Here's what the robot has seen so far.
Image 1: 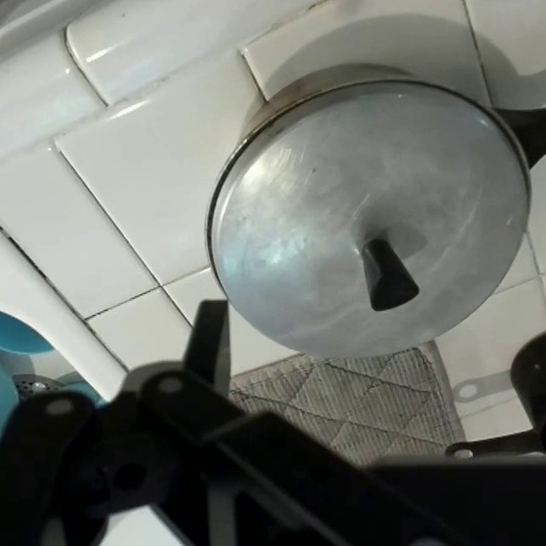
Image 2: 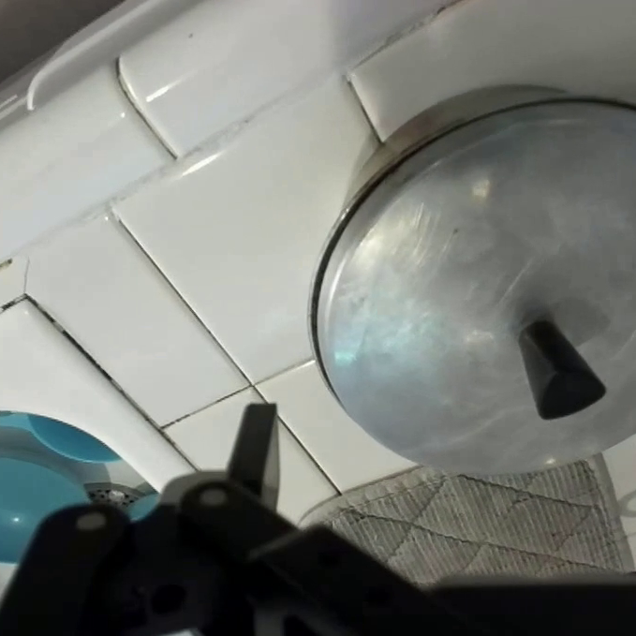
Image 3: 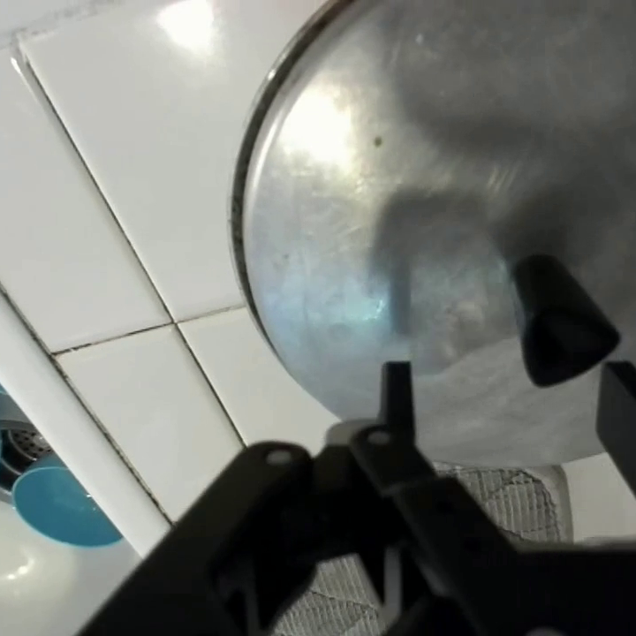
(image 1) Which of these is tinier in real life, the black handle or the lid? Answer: The black handle.
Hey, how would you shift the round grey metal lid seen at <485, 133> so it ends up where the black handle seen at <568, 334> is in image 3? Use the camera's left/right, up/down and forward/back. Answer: Right: 0.7 inches / down: 1.8 inches / back: 0.1 inches.
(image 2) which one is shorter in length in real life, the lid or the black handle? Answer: The black handle.
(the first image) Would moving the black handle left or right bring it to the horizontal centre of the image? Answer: Left.
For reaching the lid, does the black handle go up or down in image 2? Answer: Up.
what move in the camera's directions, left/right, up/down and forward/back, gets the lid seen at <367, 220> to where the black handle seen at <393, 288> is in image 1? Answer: Right: 0.3 inches / down: 1.2 inches / back: 0.8 inches.
